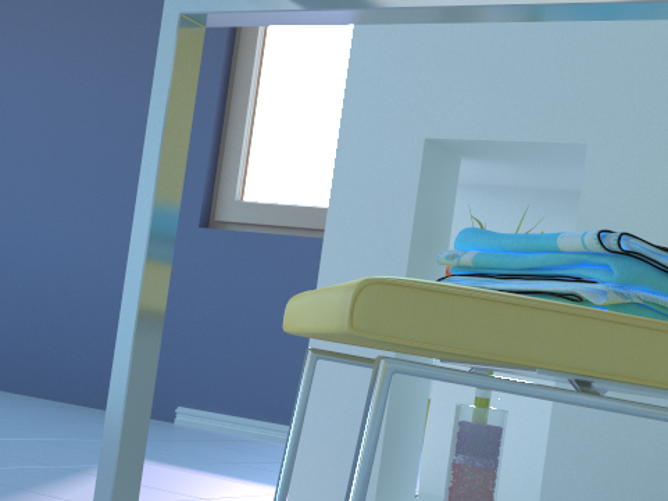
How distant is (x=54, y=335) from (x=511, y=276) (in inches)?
155

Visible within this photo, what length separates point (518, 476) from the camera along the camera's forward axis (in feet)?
6.12

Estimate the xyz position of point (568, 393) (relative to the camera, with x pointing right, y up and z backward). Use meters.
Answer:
(0.15, -0.09, -0.80)

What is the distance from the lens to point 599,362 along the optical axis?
81 centimetres

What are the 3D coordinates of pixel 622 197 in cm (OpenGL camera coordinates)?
(34, 6, -149)

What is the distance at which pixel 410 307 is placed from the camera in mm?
786

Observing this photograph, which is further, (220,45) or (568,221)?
(220,45)

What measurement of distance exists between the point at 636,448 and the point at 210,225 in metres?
3.19

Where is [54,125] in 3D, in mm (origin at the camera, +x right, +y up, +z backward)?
(-1099, 491, -4837)

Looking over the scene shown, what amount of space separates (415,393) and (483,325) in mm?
888

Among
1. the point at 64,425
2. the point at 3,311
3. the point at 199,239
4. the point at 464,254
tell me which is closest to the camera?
the point at 464,254

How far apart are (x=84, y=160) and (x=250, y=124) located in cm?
71

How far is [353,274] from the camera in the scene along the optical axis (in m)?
1.64

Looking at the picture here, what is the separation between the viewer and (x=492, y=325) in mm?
794

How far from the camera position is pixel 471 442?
154 centimetres

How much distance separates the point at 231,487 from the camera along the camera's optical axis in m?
2.71

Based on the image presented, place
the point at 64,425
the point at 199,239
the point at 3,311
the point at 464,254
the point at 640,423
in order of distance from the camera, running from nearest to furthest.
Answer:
the point at 464,254
the point at 640,423
the point at 64,425
the point at 199,239
the point at 3,311

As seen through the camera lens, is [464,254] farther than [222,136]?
No

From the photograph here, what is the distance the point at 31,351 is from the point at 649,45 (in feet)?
12.0

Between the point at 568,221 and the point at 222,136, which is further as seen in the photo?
the point at 222,136

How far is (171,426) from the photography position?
4212mm

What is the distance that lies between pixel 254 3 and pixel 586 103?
803 millimetres

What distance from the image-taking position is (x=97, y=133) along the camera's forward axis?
15.5 feet
